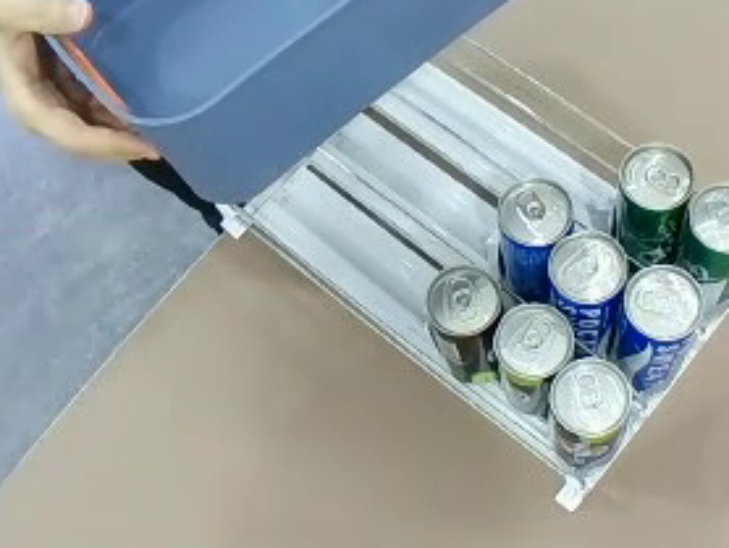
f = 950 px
- Is the spot at [614, 294] out past 0.3 meters from the camera?
A. Yes
B. No
- A.
- Which has the larger depth value, the spot at [465, 284] or the spot at [287, 360]?
A. the spot at [465, 284]
B. the spot at [287, 360]
- B.
- How far do you reckon the spot at [614, 294] is from the spot at [397, 242]?
A. 0.122 meters
B. 0.232 meters
- B.
- Say the depth of the spot at [397, 242].
A. 2.943 meters
B. 1.509 meters
C. 0.397 meters
D. 0.774 meters
- D.
